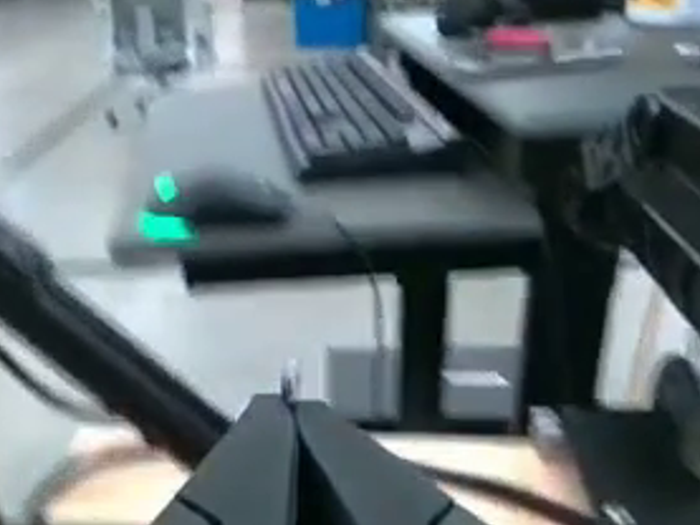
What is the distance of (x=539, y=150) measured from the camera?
68.9 cm

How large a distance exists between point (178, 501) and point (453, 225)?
0.64m

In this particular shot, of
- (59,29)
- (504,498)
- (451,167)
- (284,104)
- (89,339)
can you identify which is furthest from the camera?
(59,29)

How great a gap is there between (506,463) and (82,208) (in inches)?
107.65

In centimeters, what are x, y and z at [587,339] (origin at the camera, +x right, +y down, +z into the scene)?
(19.8, 6.6, 73.7)

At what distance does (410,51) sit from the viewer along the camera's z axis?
994 mm

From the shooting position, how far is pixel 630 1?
3.387ft

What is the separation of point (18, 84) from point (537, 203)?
13.584 feet

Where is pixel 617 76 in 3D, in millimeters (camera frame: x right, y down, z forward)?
(242, -171, 812)

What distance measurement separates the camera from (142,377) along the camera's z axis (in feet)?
1.00

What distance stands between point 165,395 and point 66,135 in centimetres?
379.2

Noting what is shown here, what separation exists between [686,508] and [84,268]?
2312 millimetres

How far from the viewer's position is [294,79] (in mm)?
1065

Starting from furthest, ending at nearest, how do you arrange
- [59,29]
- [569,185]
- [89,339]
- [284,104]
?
1. [59,29]
2. [284,104]
3. [569,185]
4. [89,339]

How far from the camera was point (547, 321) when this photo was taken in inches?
28.81

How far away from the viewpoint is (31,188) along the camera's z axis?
3191 mm

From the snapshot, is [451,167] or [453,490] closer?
[453,490]

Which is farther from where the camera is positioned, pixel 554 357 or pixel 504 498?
pixel 554 357

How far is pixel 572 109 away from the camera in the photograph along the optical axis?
723 mm

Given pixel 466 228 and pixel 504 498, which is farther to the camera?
pixel 466 228

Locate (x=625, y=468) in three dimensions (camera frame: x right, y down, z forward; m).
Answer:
(0.148, 0.113, 0.474)

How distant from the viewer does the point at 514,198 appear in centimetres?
74.3

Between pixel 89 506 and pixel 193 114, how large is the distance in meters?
0.66
